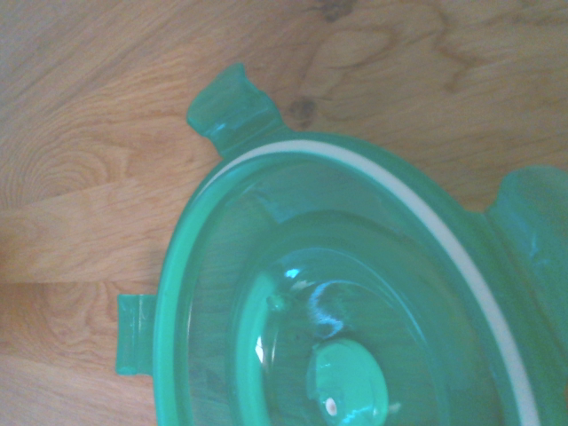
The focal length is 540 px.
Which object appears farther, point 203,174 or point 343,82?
point 203,174

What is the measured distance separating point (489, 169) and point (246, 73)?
4.05 inches

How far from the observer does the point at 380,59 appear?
0.167 meters

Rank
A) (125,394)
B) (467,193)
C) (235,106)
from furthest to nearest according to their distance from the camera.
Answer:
(125,394)
(235,106)
(467,193)

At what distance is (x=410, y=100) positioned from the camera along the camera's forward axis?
16.0 centimetres

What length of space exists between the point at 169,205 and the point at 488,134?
5.96 inches

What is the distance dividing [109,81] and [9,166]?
139 millimetres

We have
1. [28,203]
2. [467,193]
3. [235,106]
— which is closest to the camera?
[467,193]

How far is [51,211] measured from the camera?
13.04 inches

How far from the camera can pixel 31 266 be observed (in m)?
0.353

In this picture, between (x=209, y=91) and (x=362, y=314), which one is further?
(x=209, y=91)

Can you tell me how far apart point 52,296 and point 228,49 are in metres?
0.206

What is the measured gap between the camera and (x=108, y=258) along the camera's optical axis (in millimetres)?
288

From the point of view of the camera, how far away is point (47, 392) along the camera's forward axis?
34.4 cm

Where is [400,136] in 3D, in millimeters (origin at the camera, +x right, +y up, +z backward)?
(35, 22, -162)

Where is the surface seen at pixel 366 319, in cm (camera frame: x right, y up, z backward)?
(2.5, -3.4, -16.5)

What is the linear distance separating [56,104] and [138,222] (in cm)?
10.7

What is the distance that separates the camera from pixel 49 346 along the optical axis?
34.0 centimetres

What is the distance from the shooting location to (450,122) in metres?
0.151

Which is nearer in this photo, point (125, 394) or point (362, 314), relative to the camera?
point (362, 314)

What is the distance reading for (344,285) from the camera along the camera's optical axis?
16.9 centimetres

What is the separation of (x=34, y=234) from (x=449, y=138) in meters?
0.289

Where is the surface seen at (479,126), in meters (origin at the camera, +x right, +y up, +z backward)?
(0.052, 0.022, -0.146)
